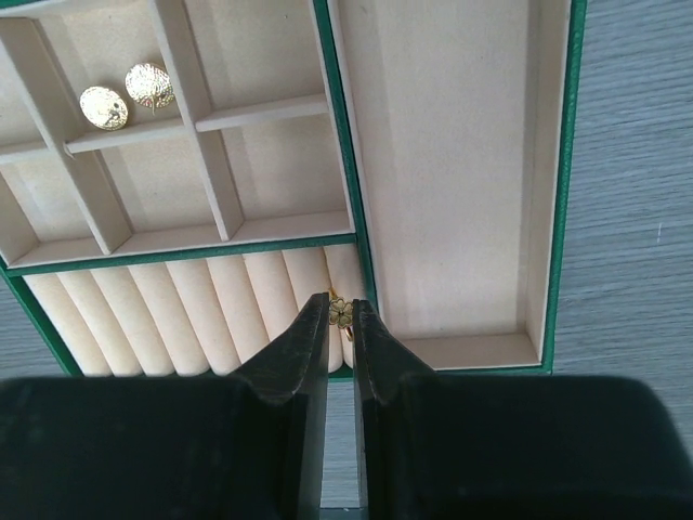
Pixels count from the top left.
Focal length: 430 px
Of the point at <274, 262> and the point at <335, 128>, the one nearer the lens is the point at <335, 128>.
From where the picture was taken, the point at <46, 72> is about 14.1 centimetres away.
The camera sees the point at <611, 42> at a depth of 13.0 centimetres.
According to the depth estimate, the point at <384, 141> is 15.0 centimetres from the camera.
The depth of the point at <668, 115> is 13.9 centimetres.
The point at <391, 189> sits 15.8 centimetres from the camera.
